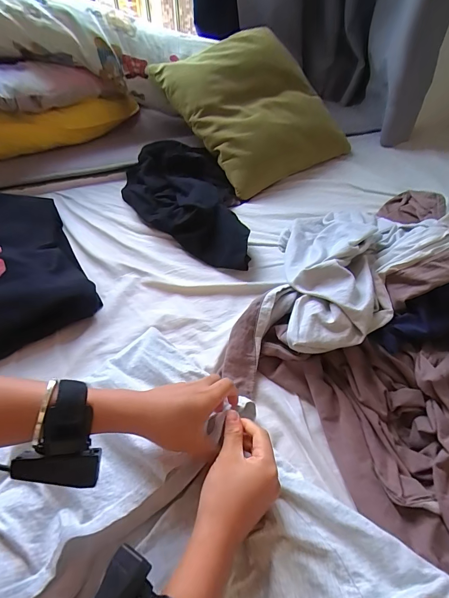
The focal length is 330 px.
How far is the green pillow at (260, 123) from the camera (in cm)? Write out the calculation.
Edges: (147, 67), (349, 151)
Real span ~ 55.5 cm
Span in pixels = sqrt((349 - 147)**2 + (151 - 67)**2) = 219 px
Depth = focal length * real span / span in pixels = 330 * 55.5 / 219 = 83.6 cm
